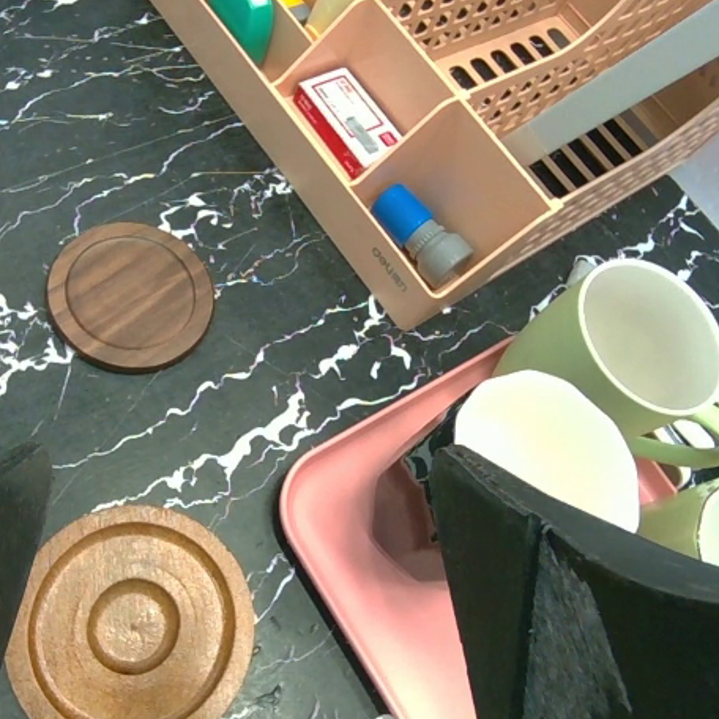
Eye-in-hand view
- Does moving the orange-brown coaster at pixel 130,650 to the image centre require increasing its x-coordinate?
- yes
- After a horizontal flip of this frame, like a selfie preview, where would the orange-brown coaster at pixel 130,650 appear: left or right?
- right
